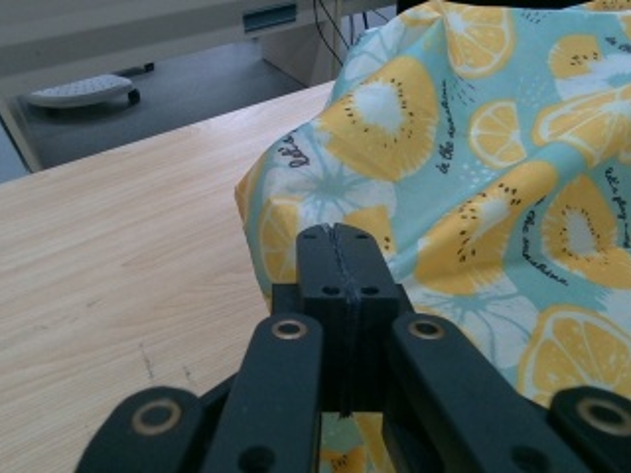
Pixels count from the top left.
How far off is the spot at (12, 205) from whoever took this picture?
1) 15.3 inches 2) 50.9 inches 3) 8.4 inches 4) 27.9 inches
1
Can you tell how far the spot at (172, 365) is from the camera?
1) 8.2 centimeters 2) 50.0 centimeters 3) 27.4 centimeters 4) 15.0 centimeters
3
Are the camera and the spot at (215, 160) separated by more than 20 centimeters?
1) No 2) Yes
2
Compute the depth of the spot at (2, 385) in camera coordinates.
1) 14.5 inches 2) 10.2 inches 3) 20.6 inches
2
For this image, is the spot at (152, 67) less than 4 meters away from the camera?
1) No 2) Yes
2
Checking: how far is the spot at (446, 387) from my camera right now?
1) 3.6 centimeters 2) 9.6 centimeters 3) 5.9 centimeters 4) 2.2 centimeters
3
